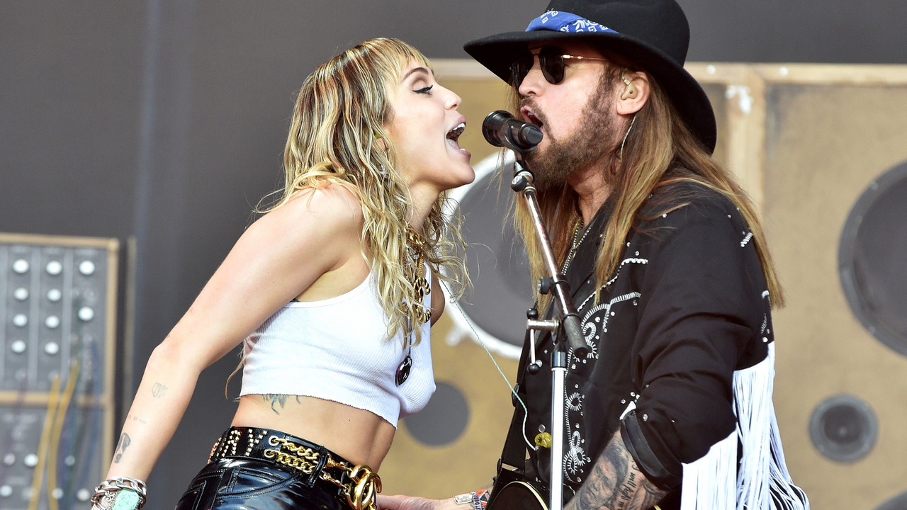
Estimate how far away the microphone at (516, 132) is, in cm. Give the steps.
Edges: (483, 120), (537, 145)
True size across the line of sight ≈ 8.3 cm
Size in the image = √((537 − 483)² + (145 − 120)²) = 60 px
Focal length ≈ 6940 px
Depth = focal length × true size ÷ size in the image = 6940 × 8.3 ÷ 60 = 960.0 cm
